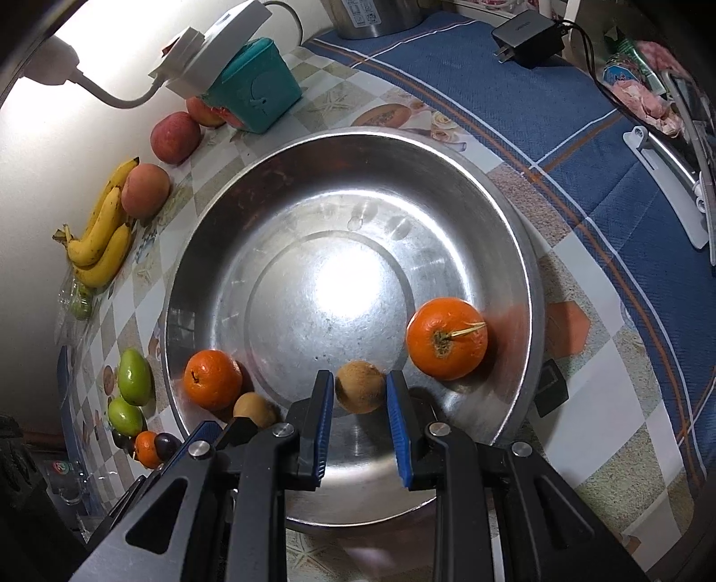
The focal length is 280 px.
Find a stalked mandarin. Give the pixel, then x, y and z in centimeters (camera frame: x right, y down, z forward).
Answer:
(446,338), at (3.6, 1.2, 10.4)

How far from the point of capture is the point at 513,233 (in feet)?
0.333

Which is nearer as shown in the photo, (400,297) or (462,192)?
(462,192)

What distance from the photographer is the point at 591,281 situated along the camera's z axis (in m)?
0.109

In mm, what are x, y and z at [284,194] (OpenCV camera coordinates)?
(-51, -80, 178)

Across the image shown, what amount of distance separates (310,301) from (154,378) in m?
0.190

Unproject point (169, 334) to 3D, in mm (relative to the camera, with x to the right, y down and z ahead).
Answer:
(-135, 19, 165)

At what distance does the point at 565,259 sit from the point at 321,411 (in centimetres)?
14.4

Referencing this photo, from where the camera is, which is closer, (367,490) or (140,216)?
(367,490)

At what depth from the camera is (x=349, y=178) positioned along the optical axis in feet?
0.535

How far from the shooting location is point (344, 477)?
0.131m

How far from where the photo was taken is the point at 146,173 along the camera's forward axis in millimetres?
224

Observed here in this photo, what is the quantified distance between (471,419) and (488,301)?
0.057 meters

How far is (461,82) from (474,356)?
225 mm

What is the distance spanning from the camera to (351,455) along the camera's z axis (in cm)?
13.6

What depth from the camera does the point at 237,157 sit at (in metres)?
0.227

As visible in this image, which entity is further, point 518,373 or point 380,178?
point 380,178

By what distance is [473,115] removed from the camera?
15.3cm
